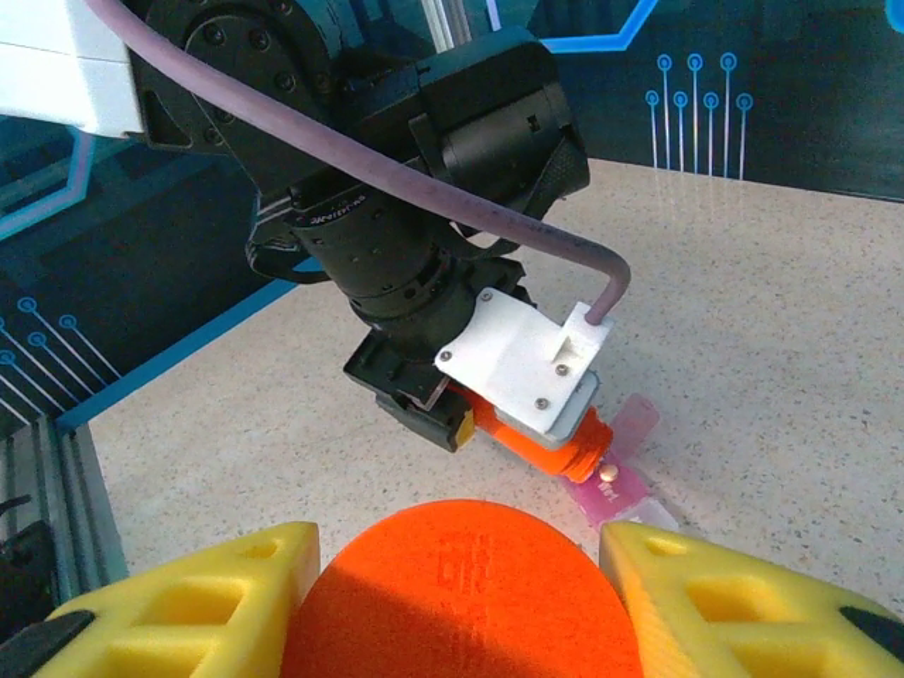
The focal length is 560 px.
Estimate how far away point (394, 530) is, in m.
0.083
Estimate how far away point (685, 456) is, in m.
0.373
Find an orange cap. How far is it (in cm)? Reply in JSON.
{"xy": [462, 586], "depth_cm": 7.7}
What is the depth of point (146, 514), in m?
0.487
